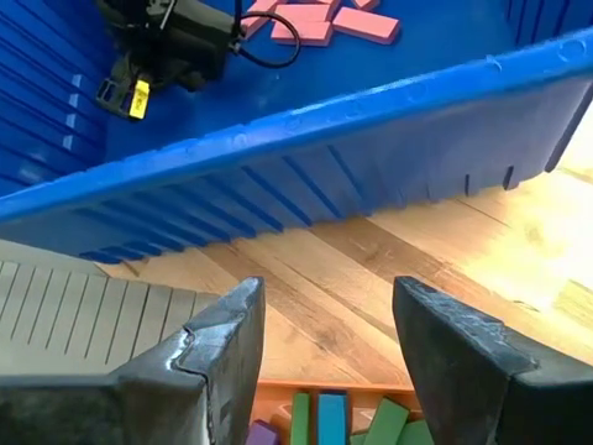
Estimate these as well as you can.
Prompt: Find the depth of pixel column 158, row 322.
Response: Depth: 0.457 m.

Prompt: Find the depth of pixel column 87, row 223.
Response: Depth: 0.328 m.

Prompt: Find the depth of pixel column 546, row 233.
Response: Depth: 0.359 m.

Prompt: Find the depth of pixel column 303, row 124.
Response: Depth: 0.208 m.

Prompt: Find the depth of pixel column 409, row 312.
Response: Depth: 0.094 m.

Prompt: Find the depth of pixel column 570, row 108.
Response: Depth: 0.231 m.

